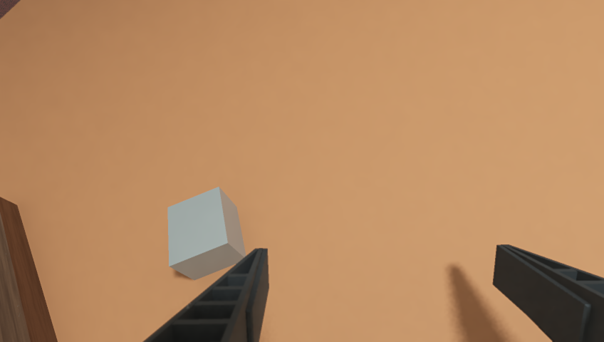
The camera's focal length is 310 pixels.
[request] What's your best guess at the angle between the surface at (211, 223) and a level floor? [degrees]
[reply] 0°
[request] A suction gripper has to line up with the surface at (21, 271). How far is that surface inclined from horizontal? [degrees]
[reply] 90°
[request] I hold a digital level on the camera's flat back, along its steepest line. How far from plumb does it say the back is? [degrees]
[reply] 52°
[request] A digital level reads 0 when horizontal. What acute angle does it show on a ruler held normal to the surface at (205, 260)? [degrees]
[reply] 0°
